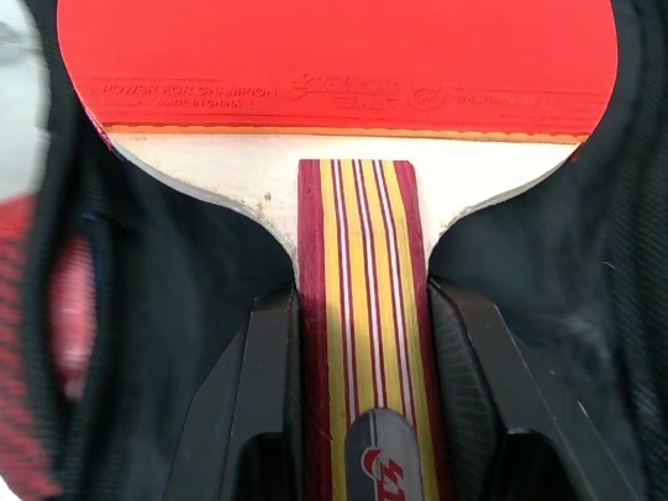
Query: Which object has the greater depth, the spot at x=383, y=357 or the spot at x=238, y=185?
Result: The spot at x=238, y=185.
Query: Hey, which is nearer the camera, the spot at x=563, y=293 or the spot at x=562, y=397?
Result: The spot at x=562, y=397.
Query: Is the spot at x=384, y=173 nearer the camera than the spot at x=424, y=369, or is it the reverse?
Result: The spot at x=424, y=369.
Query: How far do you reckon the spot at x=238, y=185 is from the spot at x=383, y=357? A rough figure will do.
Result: 5cm.
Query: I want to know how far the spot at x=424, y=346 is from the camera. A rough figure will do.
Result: 8cm.
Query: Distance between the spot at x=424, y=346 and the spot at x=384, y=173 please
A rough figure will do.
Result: 4cm.
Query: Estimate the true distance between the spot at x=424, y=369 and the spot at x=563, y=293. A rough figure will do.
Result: 5cm.
